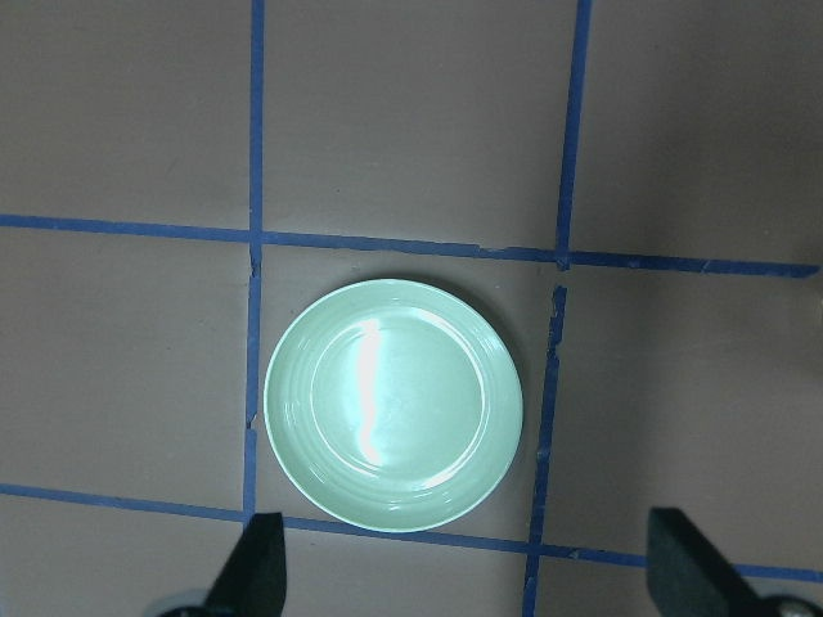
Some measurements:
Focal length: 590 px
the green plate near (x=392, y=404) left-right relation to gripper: left
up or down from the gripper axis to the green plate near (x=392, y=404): down
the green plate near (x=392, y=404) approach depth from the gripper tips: 13 in
